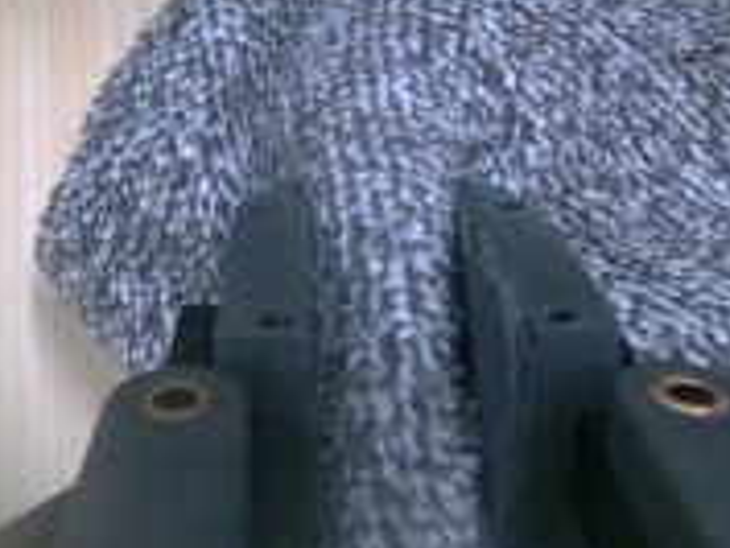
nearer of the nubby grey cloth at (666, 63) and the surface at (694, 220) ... surface at (694, 220)
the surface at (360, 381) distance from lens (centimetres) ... 9.0
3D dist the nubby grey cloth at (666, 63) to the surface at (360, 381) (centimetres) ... 9.3
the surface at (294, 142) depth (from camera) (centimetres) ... 12.0
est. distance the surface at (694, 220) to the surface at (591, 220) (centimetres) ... 1.6
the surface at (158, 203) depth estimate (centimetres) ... 12.1
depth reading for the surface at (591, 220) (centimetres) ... 12.9
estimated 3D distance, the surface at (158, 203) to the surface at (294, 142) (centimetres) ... 2.1
